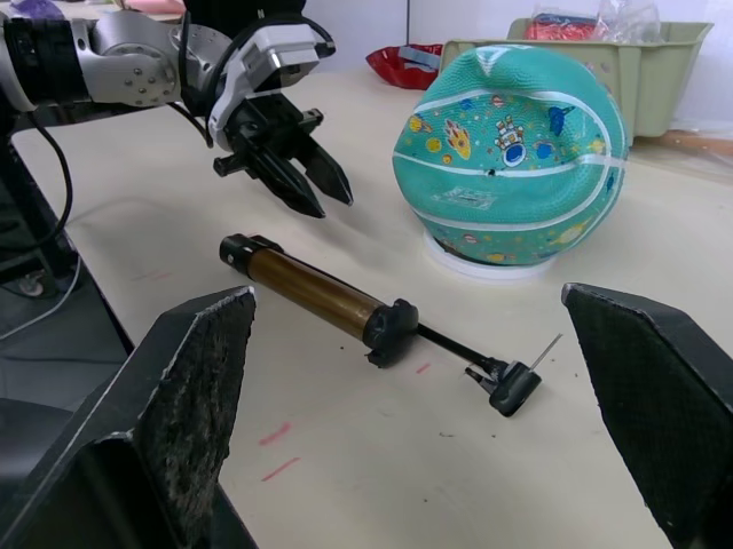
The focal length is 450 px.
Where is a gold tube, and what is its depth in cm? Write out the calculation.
Pixel: (341, 305)
Edge pixels: (302, 306), (320, 273)
Size in the image = √((320 − 302)² + (306 − 273)²) = 38 px
Real size ≈ 2.7 cm
Depth = focal length × real size ÷ size in the image = 450 × 2.7 ÷ 38 = 32.0 cm
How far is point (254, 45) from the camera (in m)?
0.304
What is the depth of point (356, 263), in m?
0.381
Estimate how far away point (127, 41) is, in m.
0.336
